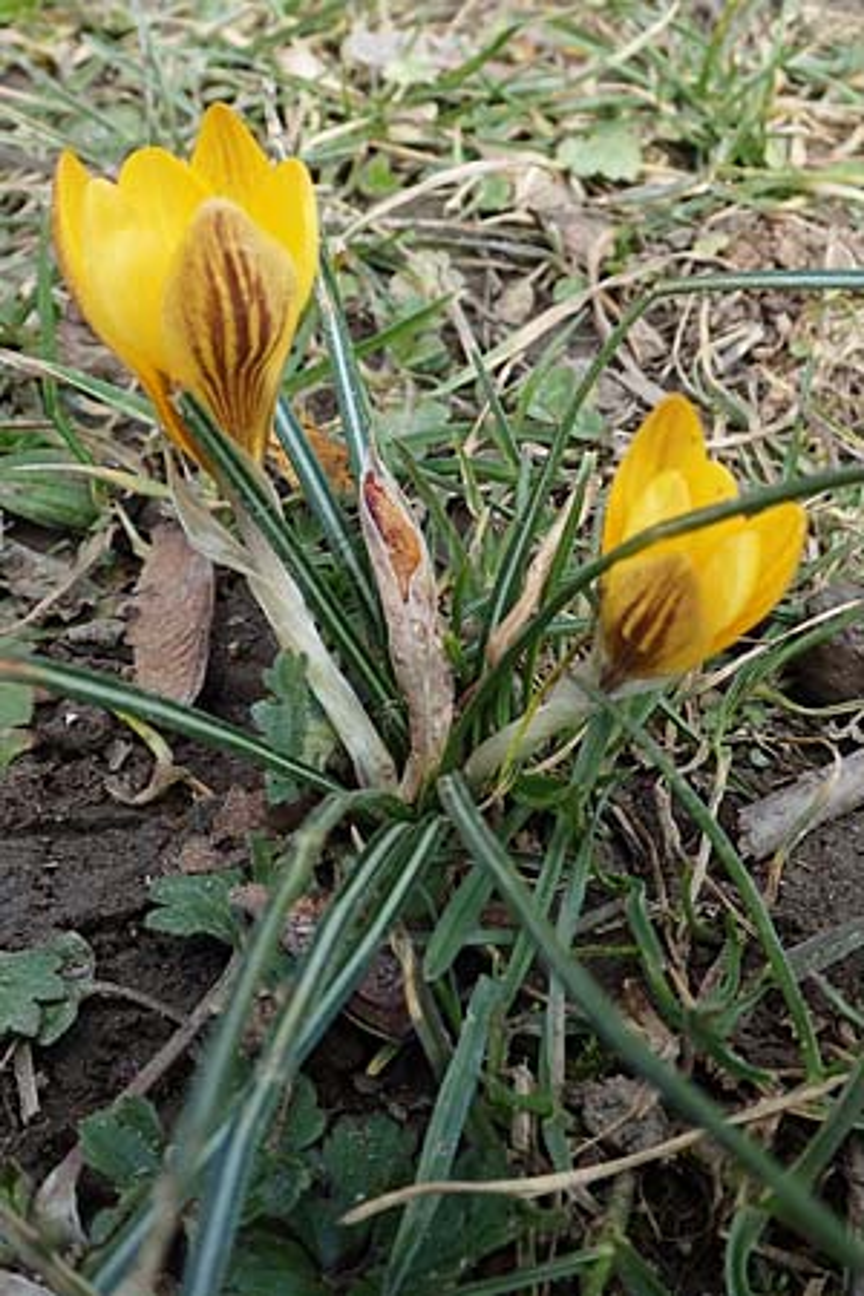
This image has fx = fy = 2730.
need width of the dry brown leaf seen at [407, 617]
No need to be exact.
6 millimetres

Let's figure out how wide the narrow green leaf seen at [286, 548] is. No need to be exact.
3 millimetres

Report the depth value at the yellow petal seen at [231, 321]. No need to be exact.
274 millimetres

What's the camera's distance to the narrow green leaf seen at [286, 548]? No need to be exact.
295 millimetres

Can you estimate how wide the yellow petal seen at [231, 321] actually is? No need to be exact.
13 millimetres

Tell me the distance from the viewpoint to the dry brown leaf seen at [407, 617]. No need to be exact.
295 millimetres

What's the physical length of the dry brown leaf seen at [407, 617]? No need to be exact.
35 millimetres

